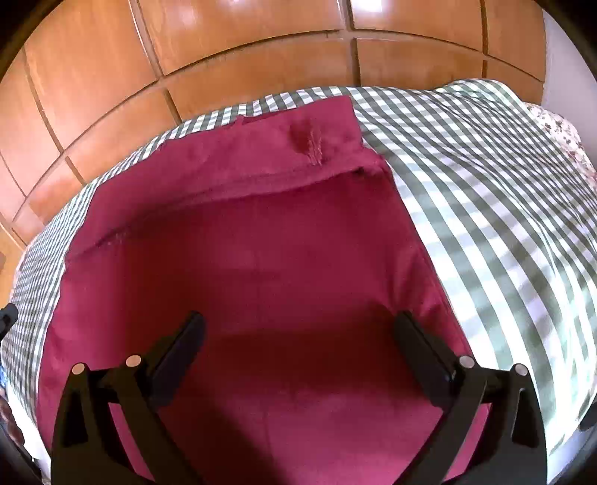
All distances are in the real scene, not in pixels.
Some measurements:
Kindly provide the distance between the spot at <474, 175> and the spot at <334, 396>. Round it.
=> 23 cm
Compute the depth of the spot at <474, 175> in camera coordinates. Round it.
=> 17 cm
For the spot at <390, 103> and the spot at <486, 252>, whose distance to the camera is larger?
=> The spot at <390, 103>
Tell me how far into the scene the spot at <399, 427> sits, measured from the camera. Round it.
=> 8 cm
Depth of the spot at <258, 309> minus depth of the spot at <423, 330>? Round it.
=> 4 cm
